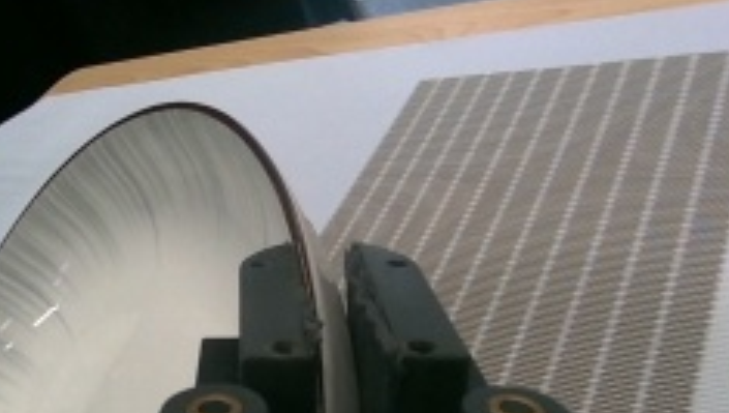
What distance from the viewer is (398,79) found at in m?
0.388

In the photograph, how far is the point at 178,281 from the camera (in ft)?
0.607

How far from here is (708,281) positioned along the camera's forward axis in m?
0.220

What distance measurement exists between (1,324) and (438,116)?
224 millimetres

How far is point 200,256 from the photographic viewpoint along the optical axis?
7.13 inches

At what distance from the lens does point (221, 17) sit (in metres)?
1.718

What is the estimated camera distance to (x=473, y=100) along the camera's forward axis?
1.127 feet

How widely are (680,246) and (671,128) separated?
64 millimetres

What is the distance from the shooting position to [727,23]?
1.046ft

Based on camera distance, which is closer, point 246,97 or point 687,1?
point 687,1

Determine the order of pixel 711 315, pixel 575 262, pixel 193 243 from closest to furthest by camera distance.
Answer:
pixel 193 243, pixel 711 315, pixel 575 262

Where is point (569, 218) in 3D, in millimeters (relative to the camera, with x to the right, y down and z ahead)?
(74, 5, 260)

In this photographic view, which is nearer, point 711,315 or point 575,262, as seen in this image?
point 711,315

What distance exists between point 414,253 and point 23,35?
1.324 meters

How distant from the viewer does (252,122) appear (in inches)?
16.21

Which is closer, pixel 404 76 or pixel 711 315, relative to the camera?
pixel 711 315

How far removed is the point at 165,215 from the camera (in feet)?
0.610

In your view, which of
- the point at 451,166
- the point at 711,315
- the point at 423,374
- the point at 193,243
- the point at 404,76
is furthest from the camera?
the point at 404,76

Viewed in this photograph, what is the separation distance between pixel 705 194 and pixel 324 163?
17.0 cm

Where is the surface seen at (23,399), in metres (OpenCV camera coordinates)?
(-0.107, 0.060, 0.195)

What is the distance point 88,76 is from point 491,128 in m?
0.485

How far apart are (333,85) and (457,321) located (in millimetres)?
210

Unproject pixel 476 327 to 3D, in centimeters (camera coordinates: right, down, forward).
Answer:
(3.7, 4.1, 23.5)
